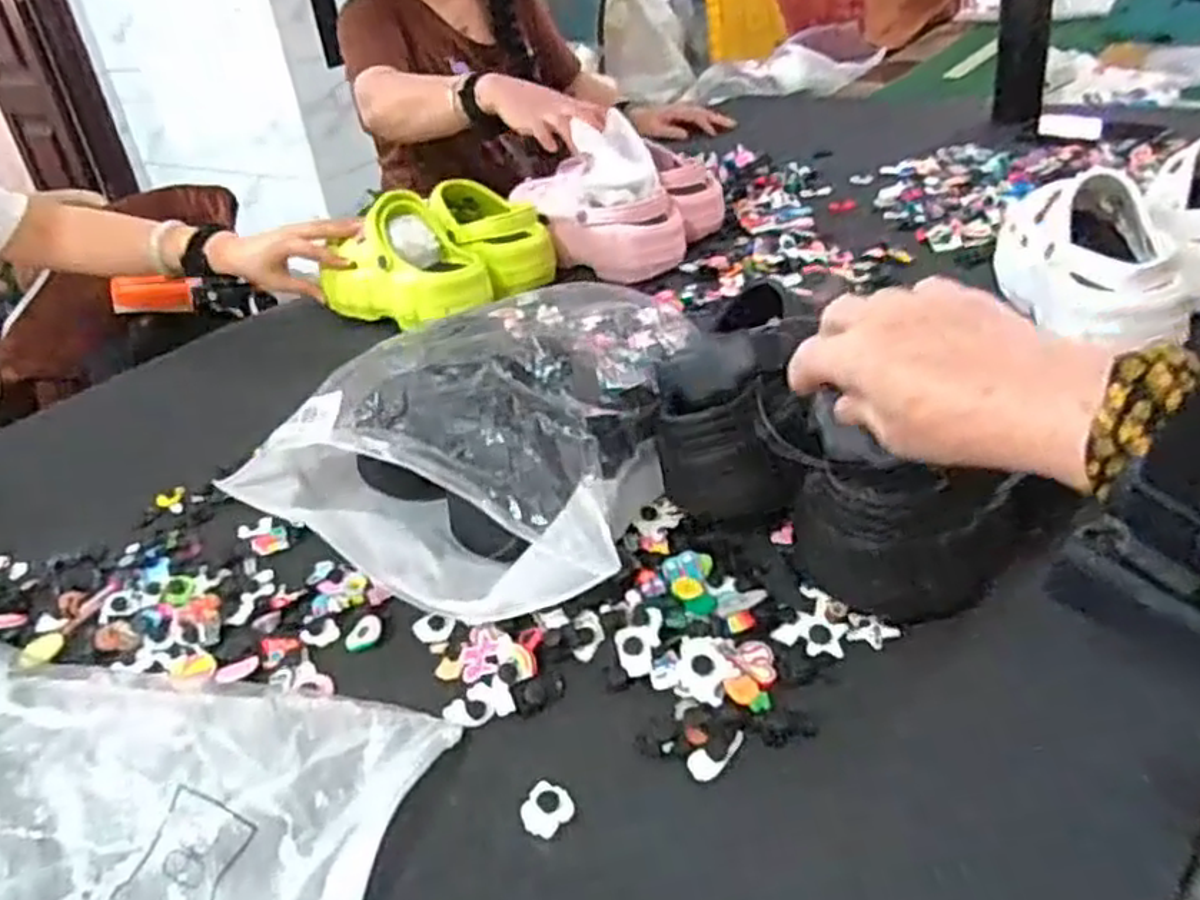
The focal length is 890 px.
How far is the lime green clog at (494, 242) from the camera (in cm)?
106.7
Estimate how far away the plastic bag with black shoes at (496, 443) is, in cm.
68.1
